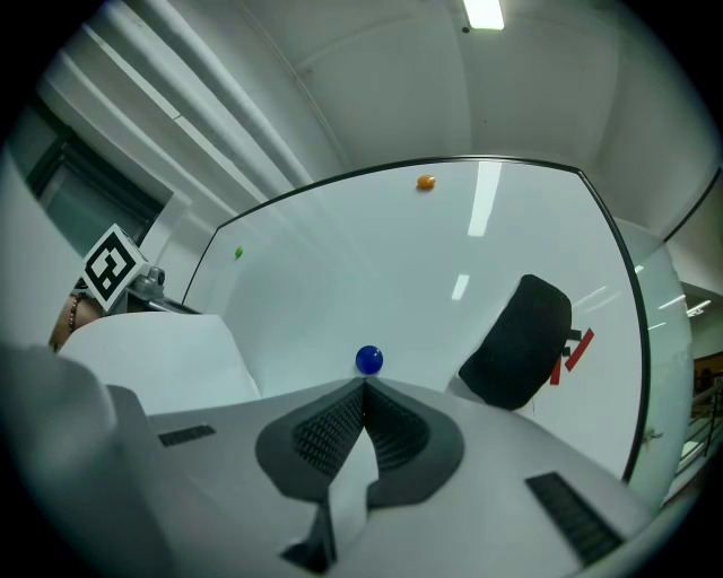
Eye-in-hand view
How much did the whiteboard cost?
Can't tell from a photo.

The surface at (x=310, y=385) closer than the surface at (x=237, y=262)? (Y/N)
Y

Who is nearer to the camera, the blue magnet at (x=369, y=359) or the surface at (x=231, y=266)?
The blue magnet at (x=369, y=359)

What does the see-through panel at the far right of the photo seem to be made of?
It looks like it is made of glass.

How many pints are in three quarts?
Six pints.

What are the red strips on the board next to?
They are next to the large black shape on the right side of the board.

How far away from the viewer does the surface at (x=374, y=357) sit? Round it.
Approx. 16 cm

Tell me the distance between the blue magnet at (x=369, y=359) and the surface at (x=310, y=385). Round it.
Approx. 8 cm

